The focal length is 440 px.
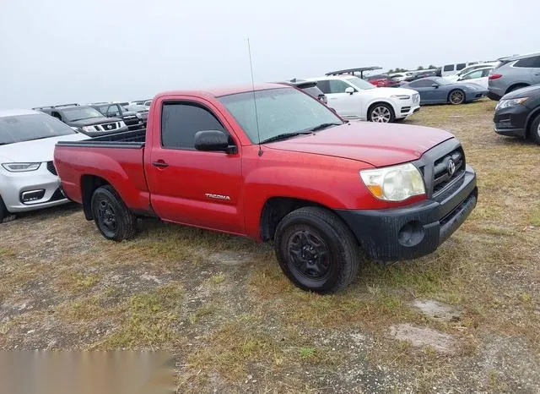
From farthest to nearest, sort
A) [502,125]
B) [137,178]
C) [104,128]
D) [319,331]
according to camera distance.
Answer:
[104,128], [502,125], [137,178], [319,331]

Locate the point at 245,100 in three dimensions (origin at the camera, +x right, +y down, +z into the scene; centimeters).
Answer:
(-23, -92, 423)

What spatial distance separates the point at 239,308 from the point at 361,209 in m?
1.28

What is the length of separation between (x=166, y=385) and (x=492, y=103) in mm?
16698

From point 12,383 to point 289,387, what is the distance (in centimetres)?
187

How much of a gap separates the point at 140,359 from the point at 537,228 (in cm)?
393

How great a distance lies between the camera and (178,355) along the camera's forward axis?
3045 millimetres

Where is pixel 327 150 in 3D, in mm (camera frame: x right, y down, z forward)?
(444, -360, 3402)

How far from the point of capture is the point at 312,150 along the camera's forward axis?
3432 millimetres

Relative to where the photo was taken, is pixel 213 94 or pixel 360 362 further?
pixel 213 94

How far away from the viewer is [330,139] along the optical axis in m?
3.68

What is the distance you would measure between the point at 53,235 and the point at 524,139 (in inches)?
327

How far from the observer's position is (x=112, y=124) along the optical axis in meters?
12.0

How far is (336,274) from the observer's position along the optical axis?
339 cm

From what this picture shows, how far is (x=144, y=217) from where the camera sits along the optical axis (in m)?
5.05

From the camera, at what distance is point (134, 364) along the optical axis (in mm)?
3018

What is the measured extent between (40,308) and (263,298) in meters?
2.02

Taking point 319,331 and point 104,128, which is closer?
point 319,331

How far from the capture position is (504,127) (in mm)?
8141

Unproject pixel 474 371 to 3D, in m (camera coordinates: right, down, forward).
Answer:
(1.21, 1.03, 2.62)

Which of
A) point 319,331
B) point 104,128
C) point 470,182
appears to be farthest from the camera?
point 104,128

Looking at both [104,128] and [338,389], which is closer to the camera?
[338,389]

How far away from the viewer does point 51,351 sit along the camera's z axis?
3.28m
